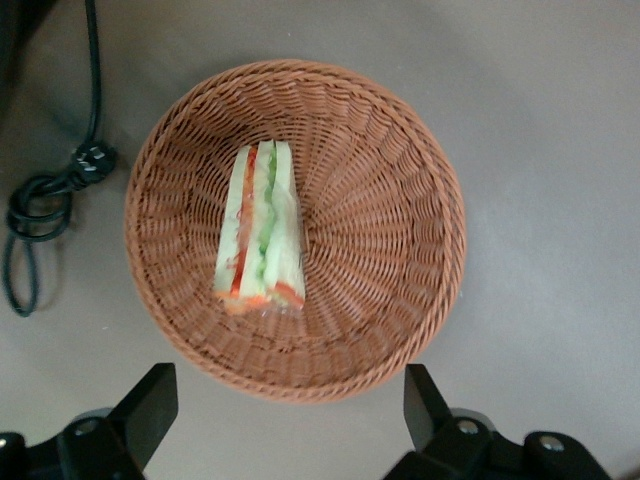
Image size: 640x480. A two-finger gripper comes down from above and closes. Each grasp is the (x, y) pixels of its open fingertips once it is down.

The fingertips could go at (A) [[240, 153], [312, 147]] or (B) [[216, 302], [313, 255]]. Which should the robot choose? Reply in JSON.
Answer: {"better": "B", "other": "off_balance"}

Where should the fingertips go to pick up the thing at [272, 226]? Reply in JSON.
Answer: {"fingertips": [[208, 263], [303, 256]]}

